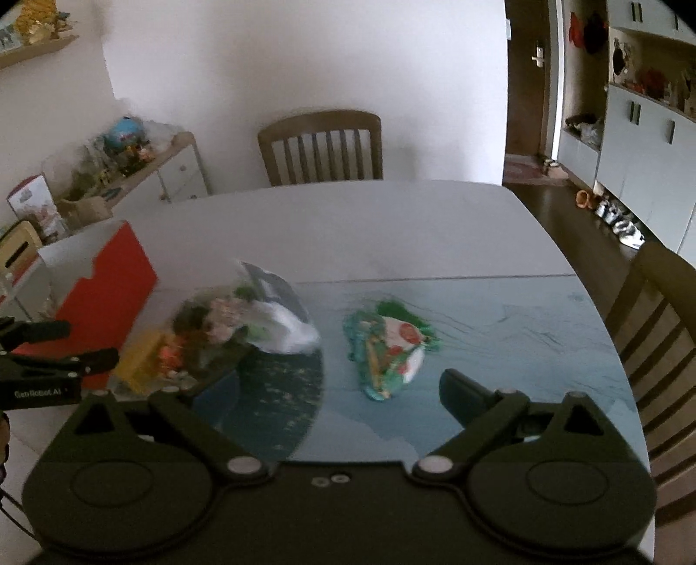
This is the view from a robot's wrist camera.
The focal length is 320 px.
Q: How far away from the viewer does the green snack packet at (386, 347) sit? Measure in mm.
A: The green snack packet at (386, 347) sits about 257 mm away.
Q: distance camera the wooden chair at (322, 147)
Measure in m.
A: It's about 1.135 m away.
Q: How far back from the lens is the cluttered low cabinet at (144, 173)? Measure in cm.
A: Maybe 90.0 cm.
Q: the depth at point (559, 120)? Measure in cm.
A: 204.5 cm.
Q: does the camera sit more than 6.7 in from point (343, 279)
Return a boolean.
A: true
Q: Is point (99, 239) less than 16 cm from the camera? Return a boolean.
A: false
